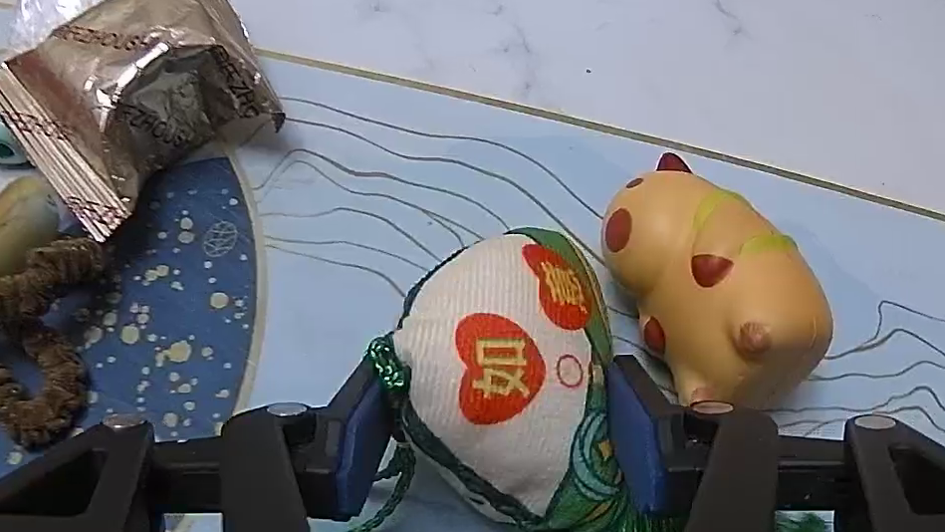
Which way should the wrist shift in the image, right or left, to go from hovering above the spotted pig toy to hovering above the green tassel?
=> left
If the spotted pig toy and the green tassel traded places, would the green tassel then be on the right or left of the spotted pig toy in the photo?
=> right
Cropping slivers off the image's upper edge, which object is lost sooner, the green tassel or the spotted pig toy?
=> the spotted pig toy
